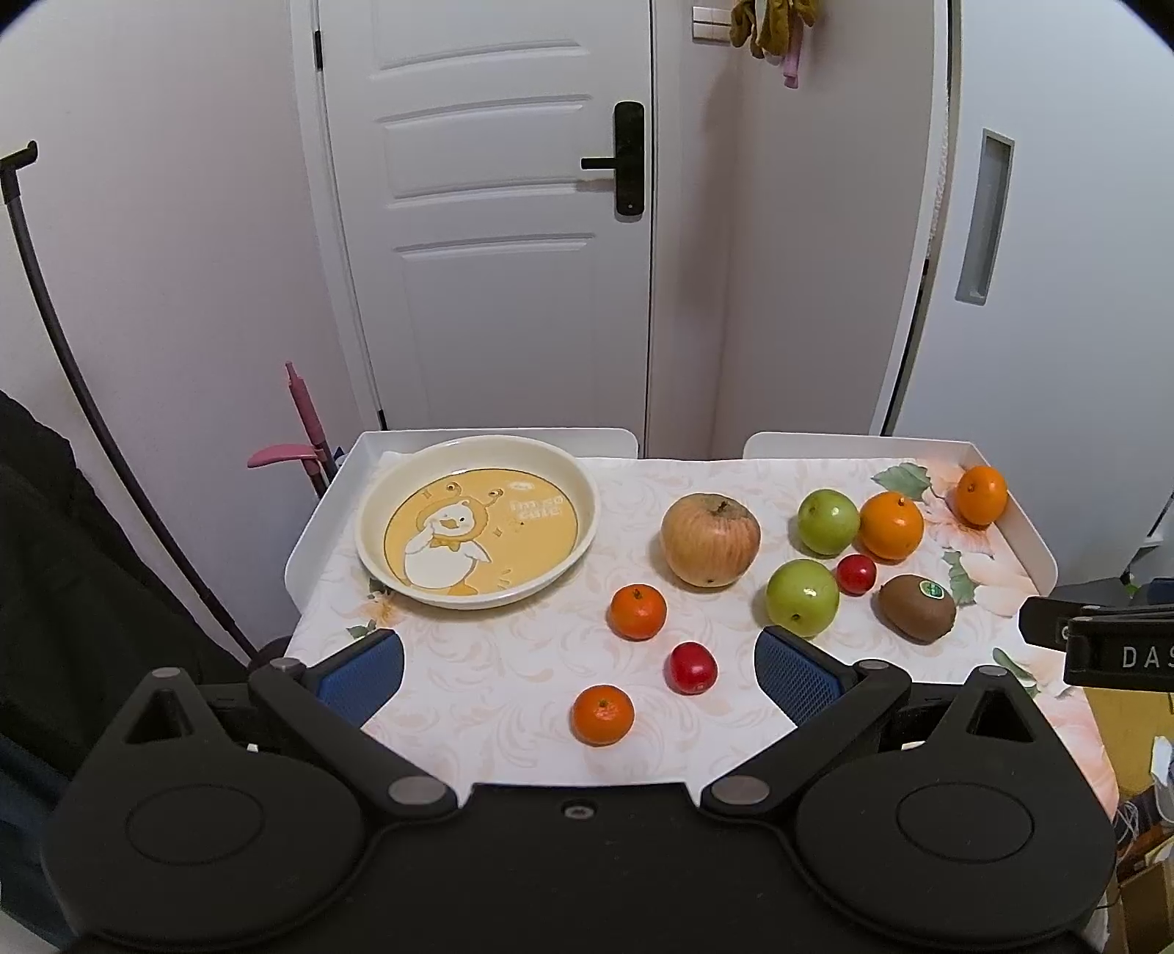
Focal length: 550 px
(1) Tell me the width of the big red-yellow apple at 709,539 in the real world. Tell me briefly.
Solution: Looks like 72 millimeters.
(2) Now determine: the white door at 500,221 or the kiwi at 916,608, which is farther from the camera? Answer in a sentence.
Solution: The white door is the farther one.
(3) Along the viewing direction, how far away is the big red-yellow apple at 709,539? Tell me briefly.
Solution: Roughly 367 millimeters from the viewpoint.
